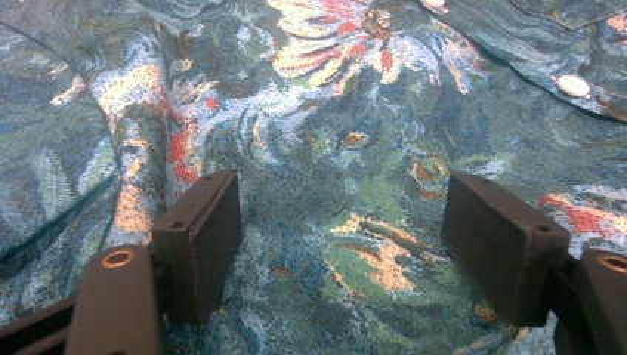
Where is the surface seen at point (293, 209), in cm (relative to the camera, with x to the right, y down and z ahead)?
(-0.7, 1.1, 11.1)

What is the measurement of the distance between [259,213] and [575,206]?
0.114 metres

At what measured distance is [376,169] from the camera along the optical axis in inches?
4.76

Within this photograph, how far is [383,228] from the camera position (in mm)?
109

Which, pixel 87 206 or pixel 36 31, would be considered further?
pixel 36 31

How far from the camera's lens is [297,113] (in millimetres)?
132

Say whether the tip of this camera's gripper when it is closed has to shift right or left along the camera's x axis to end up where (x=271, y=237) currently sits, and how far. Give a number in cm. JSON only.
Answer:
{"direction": "left", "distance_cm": 2.3}

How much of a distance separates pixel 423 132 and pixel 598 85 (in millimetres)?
94

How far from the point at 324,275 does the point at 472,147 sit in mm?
80

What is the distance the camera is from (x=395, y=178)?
0.119 metres

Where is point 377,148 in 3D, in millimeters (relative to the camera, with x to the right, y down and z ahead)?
(25, -11, 125)

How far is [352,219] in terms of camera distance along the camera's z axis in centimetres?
11.0

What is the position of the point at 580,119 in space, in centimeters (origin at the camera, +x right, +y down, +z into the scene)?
(11.6, -2.5, 13.7)

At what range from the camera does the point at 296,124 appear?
12.9cm

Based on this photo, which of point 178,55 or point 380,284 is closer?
point 380,284

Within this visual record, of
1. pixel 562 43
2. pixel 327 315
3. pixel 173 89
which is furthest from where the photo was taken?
pixel 562 43

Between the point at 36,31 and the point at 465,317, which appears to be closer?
the point at 465,317

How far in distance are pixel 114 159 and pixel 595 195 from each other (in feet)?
0.584

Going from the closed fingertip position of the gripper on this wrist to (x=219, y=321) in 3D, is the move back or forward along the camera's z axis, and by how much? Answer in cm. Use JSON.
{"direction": "back", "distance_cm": 2.1}

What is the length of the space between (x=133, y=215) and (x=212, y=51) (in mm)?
84

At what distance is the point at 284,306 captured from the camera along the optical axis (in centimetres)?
9.6

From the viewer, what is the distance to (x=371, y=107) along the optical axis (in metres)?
0.135

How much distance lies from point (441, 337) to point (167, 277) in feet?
0.255

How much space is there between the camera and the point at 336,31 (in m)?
0.160

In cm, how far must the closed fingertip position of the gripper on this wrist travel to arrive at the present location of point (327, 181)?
0.8

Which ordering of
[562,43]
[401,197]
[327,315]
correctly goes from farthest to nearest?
1. [562,43]
2. [401,197]
3. [327,315]

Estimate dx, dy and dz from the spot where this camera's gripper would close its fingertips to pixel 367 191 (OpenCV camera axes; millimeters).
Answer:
(10, -2, 2)
